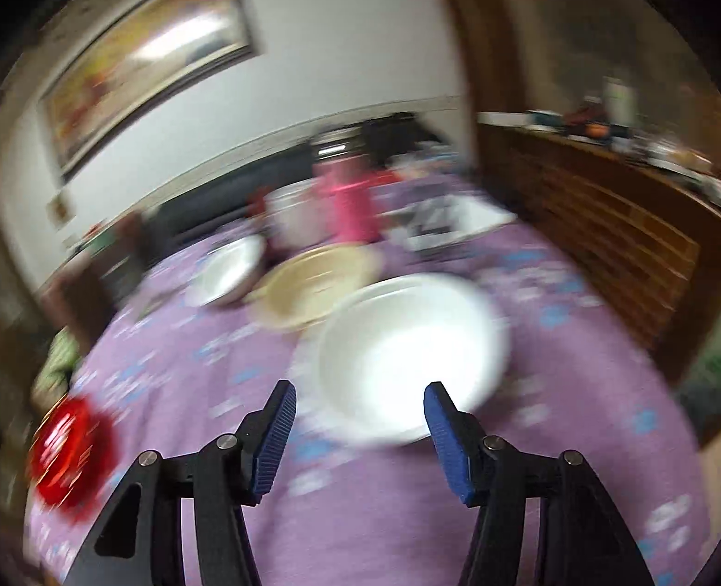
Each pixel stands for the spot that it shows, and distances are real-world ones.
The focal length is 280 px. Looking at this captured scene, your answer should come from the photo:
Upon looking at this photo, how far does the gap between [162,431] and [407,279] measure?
1.039 feet

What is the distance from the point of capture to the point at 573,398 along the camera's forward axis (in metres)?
0.176

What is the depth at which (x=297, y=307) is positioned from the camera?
361mm

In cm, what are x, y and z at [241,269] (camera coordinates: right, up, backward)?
(-19.7, 4.1, -44.1)

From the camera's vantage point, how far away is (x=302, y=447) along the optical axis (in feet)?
0.678

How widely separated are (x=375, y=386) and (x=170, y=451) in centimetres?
23.1

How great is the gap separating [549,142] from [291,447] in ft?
3.693

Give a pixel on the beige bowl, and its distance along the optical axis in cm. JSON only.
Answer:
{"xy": [317, 285], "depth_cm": 38.0}

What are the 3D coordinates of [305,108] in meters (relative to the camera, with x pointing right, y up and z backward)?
(-0.325, 1.126, -1.435)

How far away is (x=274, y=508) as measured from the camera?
0.164m

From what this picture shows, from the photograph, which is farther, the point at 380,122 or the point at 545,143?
the point at 380,122

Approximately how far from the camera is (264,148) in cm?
152.4

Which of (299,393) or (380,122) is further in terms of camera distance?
(380,122)

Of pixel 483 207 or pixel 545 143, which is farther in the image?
pixel 545 143

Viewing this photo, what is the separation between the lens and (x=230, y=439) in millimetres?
72

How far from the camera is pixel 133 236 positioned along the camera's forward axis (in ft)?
4.654

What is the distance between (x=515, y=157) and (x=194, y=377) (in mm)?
1361

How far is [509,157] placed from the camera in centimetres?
109.2
